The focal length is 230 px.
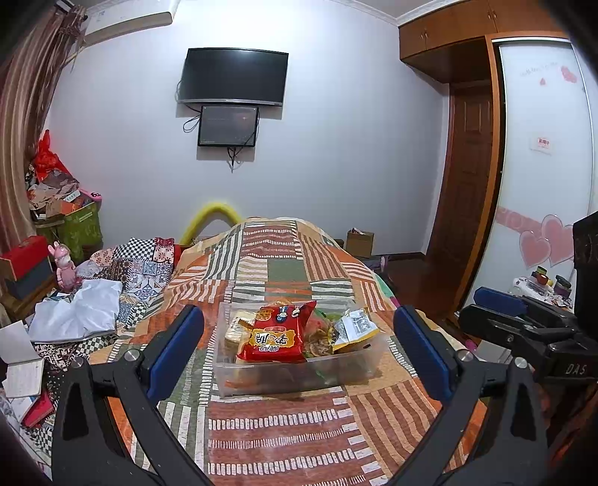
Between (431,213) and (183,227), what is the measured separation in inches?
95.09

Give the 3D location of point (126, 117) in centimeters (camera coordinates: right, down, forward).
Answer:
(-124.7, -88.9, 112.1)

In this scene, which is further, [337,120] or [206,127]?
[337,120]

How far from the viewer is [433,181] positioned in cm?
209.8

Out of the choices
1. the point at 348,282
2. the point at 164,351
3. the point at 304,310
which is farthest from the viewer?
the point at 348,282

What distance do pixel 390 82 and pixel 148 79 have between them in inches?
78.20

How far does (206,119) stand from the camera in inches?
50.24

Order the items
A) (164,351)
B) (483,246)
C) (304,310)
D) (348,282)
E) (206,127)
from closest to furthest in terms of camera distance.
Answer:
(164,351)
(304,310)
(348,282)
(483,246)
(206,127)

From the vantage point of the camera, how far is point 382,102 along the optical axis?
163.9 cm

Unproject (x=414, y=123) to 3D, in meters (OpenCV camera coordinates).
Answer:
(1.101, -1.131, 1.791)

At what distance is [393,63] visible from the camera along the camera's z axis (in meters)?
1.510

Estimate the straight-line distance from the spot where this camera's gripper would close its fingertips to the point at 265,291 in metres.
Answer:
0.433

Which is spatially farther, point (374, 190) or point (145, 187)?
point (374, 190)

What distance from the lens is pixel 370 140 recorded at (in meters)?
1.741

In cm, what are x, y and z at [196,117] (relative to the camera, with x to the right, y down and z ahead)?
(-71.9, -85.4, 130.9)

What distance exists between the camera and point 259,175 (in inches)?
63.05

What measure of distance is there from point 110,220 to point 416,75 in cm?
303.5

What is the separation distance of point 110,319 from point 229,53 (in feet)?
5.447

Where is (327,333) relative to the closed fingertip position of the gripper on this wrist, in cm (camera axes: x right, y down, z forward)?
(4.2, 10.3, 19.2)

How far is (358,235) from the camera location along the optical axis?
1662 millimetres

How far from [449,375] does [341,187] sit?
1852 millimetres

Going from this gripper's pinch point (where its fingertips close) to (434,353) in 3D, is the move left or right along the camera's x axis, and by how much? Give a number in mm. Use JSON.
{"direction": "right", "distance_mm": 51}

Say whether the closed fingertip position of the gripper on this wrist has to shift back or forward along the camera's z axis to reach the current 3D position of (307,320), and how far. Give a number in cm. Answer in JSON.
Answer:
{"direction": "forward", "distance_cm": 19.1}

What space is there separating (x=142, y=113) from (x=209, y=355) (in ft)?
5.503

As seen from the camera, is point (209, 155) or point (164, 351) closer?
point (164, 351)

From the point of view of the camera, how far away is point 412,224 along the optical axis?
2.207 metres

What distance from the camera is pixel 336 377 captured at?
0.300 metres
